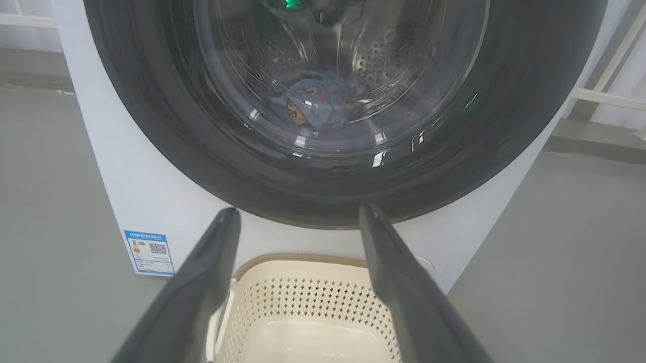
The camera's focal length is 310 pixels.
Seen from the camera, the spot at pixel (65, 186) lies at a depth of 72 cm.
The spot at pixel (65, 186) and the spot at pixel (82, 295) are 35 cm apart.
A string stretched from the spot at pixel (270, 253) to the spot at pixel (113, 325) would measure 29 cm.
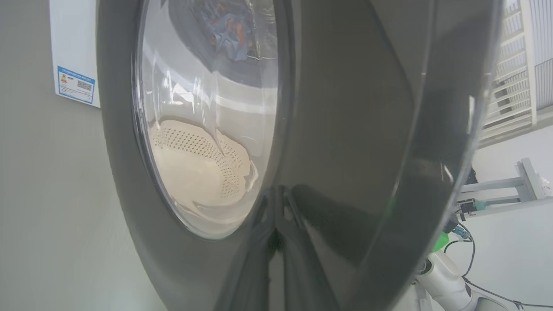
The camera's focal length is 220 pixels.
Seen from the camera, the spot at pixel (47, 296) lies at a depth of 41 cm.
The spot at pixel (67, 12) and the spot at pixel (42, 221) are 43 cm apart.
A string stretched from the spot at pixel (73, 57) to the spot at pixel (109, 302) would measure 49 cm.
